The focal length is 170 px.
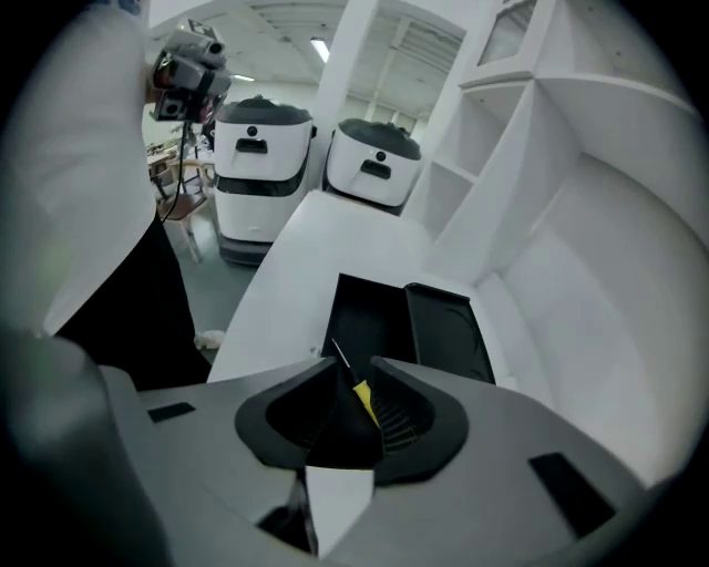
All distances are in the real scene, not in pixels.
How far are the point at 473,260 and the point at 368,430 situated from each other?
1.425 feet

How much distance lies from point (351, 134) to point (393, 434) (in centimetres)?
102.1

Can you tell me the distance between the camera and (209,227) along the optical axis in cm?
128.2

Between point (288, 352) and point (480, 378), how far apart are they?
0.264 metres

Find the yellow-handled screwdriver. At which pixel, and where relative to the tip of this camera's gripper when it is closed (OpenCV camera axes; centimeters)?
(362, 398), offset (1.5, 8.6, 6.8)

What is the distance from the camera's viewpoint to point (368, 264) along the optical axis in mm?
373

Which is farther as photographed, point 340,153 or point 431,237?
point 340,153

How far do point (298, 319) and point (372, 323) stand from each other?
0.383 ft

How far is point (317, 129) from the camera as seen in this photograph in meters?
1.016

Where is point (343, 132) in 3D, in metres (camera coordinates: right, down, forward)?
(-0.062, -0.765, 0.697)

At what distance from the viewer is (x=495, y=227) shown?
0.309m

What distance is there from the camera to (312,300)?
0.271 metres

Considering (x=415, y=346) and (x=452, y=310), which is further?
(x=452, y=310)

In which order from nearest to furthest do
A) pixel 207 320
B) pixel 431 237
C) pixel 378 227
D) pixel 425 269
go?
pixel 425 269 → pixel 378 227 → pixel 431 237 → pixel 207 320

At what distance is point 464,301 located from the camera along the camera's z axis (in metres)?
0.269

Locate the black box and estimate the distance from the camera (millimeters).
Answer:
(377, 322), 268 millimeters

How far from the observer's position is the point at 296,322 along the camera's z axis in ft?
0.777

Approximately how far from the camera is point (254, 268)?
3.701ft

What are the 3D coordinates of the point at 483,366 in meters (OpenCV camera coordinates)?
(0.184, 0.124, 0.192)
